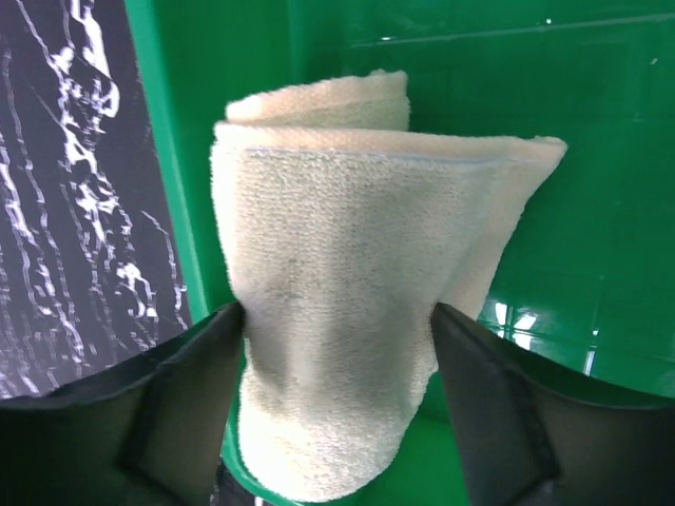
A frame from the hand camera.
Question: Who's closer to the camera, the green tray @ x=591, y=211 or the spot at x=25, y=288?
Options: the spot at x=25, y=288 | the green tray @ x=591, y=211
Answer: the green tray @ x=591, y=211

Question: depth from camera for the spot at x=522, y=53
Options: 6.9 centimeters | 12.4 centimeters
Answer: 12.4 centimeters

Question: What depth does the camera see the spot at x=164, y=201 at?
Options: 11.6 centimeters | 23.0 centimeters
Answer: 23.0 centimeters

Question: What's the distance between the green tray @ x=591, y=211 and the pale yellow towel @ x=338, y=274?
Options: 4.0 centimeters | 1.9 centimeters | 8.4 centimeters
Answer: 8.4 centimeters

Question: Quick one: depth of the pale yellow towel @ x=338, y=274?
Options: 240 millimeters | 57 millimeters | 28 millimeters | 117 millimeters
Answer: 117 millimeters

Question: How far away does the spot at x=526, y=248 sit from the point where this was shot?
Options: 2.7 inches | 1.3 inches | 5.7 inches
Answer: 5.7 inches

